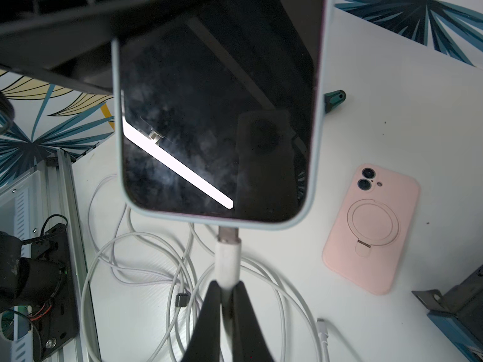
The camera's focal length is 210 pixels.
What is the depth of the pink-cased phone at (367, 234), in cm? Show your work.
True size ≈ 15.4 cm
Edge pixels: (352, 281), (389, 170)
Size in the image = √((389 - 352)² + (281 - 170)²) = 117 px
Distance from the camera = focal length · true size / size in the image = 210 · 15.4 / 117 = 27.6 cm
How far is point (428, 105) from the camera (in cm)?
33.2
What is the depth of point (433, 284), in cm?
24.1
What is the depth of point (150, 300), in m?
0.320
